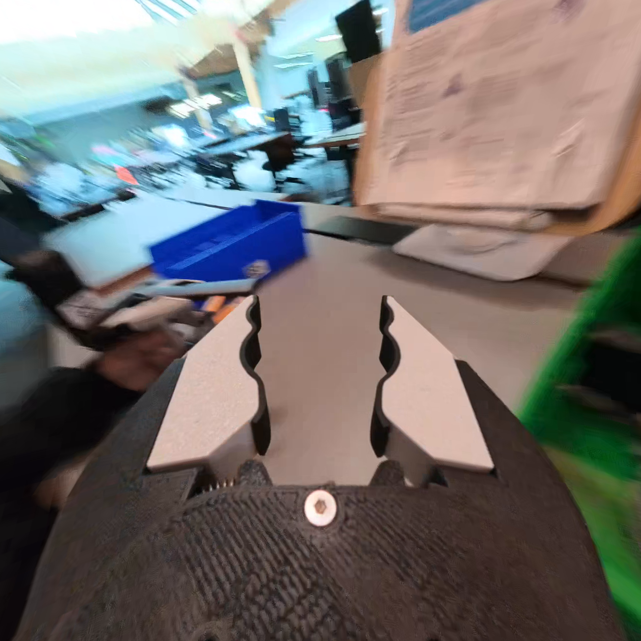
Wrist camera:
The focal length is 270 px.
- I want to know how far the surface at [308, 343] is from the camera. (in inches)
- 14.9 in
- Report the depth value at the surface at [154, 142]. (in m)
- 4.918 m
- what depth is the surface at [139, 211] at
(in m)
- 1.390 m
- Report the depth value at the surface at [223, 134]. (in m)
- 4.402 m
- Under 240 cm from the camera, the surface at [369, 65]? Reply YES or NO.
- YES
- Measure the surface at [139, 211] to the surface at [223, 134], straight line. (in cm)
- 395.5 cm
